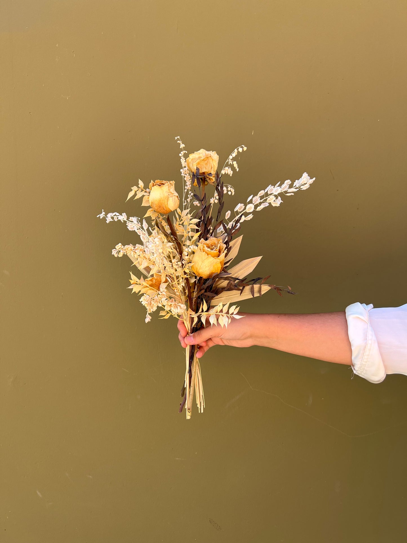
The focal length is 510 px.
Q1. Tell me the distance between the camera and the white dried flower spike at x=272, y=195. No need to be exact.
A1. The white dried flower spike at x=272, y=195 sits about 884 millimetres away.

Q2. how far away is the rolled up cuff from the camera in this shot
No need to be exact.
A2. Maybe 865 millimetres.

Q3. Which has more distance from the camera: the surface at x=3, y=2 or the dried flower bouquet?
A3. The surface at x=3, y=2, it's more distant.

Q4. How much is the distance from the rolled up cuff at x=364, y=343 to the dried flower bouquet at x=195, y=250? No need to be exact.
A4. It's about 328 millimetres.

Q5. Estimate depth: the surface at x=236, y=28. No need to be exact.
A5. Its depth is about 1038 millimetres.

